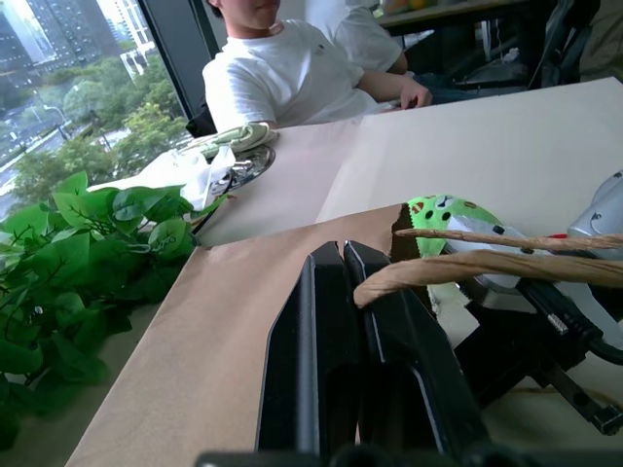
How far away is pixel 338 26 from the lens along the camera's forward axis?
1113mm

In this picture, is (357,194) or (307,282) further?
(357,194)

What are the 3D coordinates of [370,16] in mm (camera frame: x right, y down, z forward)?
(172, -665, 1139)

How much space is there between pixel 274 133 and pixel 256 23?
12.30 inches

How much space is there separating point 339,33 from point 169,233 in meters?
0.950

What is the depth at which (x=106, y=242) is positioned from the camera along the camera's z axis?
0.380m

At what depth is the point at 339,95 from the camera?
97.7 cm

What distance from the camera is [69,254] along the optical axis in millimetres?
353

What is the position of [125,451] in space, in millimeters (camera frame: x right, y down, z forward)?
(-76, 87, 154)

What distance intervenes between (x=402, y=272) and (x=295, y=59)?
96.7 centimetres

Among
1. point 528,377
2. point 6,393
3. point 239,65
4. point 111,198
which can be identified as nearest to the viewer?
point 528,377

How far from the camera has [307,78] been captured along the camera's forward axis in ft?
3.049

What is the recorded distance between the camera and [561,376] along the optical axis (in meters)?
0.167

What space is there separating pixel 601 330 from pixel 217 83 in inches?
35.38

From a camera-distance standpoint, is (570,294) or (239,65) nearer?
(570,294)

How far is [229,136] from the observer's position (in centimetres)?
69.2

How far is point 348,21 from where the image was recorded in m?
1.106

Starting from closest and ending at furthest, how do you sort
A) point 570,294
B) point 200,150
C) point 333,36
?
1. point 570,294
2. point 200,150
3. point 333,36

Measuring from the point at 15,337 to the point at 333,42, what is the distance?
3.591 feet

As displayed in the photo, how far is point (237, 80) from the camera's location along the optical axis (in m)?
0.876

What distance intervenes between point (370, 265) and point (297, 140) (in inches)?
26.07

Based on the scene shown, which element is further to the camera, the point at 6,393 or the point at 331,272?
the point at 6,393

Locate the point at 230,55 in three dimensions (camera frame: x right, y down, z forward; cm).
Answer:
(-19.6, -43.1, 90.3)
